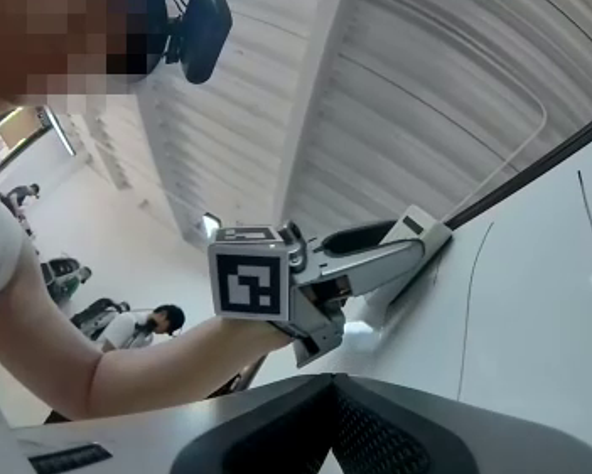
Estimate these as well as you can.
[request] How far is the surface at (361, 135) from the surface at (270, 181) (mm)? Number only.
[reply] 1126
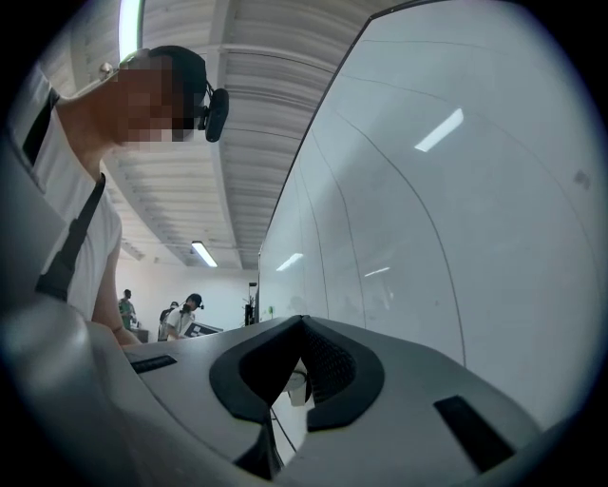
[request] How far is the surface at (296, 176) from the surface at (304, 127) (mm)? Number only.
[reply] 1467
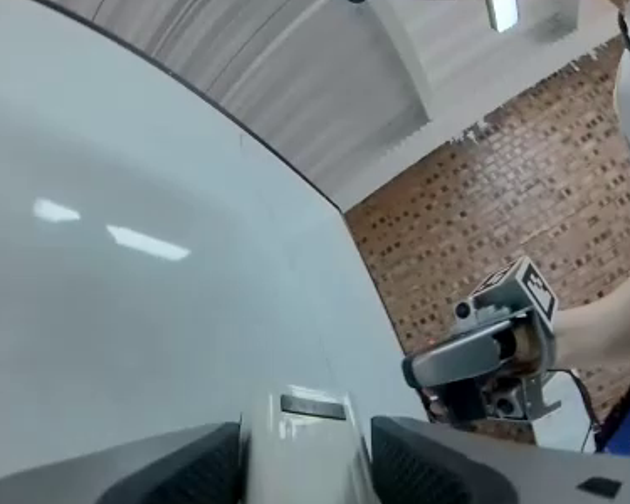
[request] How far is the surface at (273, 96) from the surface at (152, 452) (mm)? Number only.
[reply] 2096
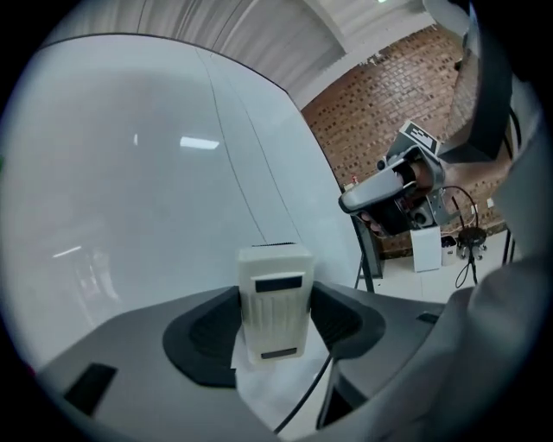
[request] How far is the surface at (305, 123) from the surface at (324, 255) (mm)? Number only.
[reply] 573
